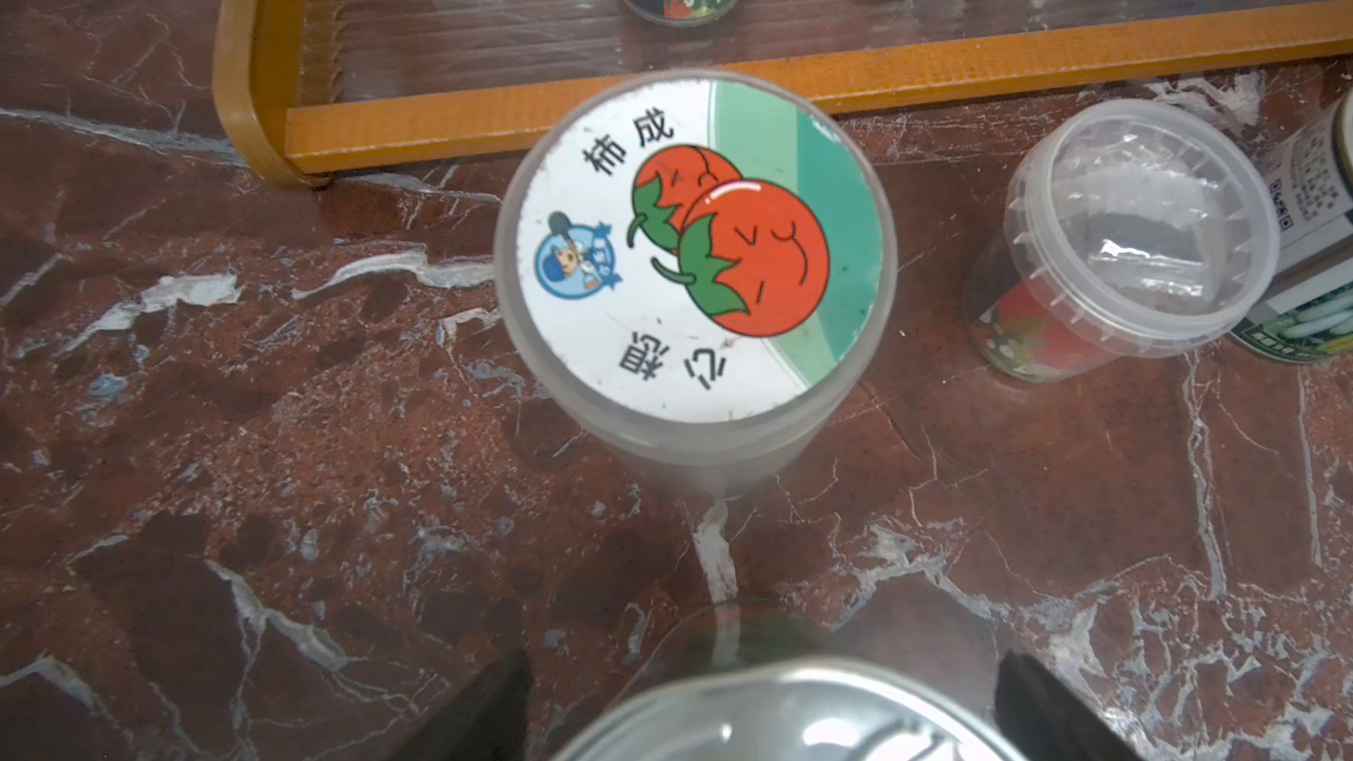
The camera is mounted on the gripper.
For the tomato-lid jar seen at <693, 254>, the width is 8 cm.
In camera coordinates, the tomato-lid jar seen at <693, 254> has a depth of 11 cm.
